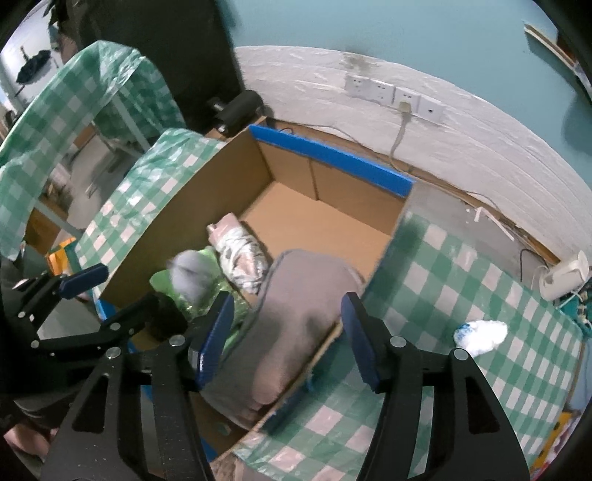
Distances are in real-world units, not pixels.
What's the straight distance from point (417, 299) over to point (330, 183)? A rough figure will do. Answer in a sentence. The distance from point (417, 299) to point (330, 183) is 18 cm.
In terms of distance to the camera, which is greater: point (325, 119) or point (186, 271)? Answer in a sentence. Comparing point (325, 119) with point (186, 271), the object at greater depth is point (325, 119).
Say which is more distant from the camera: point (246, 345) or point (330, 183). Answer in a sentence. From the camera's viewpoint, the farther of point (246, 345) and point (330, 183) is point (330, 183).
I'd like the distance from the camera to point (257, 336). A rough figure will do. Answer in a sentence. Measured from the camera, point (257, 336) is 22 cm away.
